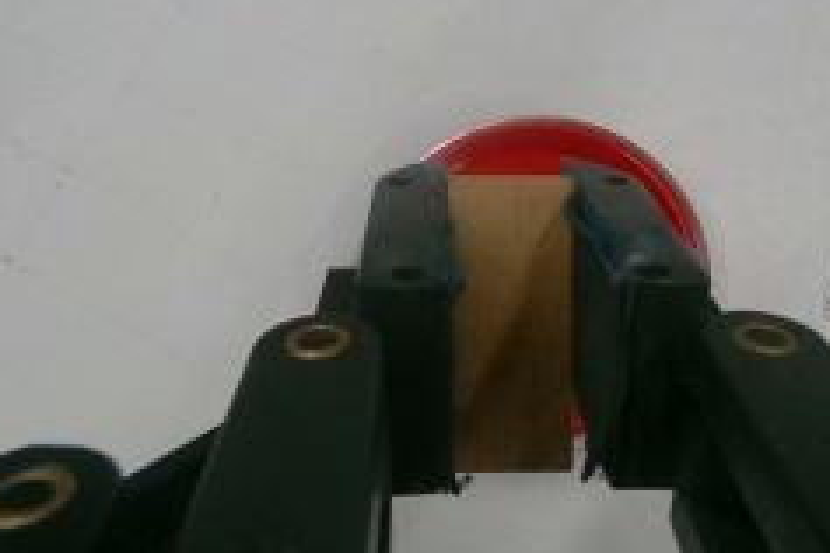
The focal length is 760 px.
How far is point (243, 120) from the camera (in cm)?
21.0
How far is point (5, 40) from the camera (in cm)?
23.2
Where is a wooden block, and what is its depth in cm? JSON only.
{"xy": [509, 313], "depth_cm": 9.8}
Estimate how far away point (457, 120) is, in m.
0.20
